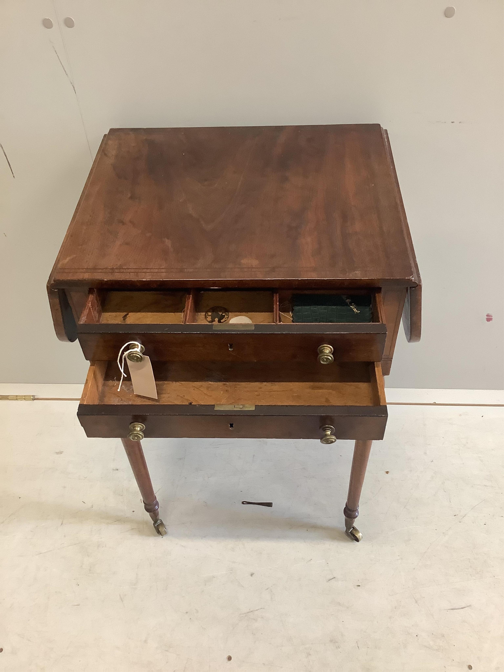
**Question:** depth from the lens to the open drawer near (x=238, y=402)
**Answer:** 99.8 cm

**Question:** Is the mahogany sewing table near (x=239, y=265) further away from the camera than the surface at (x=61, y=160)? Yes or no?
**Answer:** no

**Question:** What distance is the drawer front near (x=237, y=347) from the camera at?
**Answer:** 93.0 cm

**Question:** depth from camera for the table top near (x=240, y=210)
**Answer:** 101.1 cm

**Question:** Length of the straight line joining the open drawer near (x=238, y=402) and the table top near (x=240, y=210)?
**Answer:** 28.1 cm

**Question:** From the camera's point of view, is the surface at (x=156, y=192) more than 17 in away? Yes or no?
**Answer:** yes

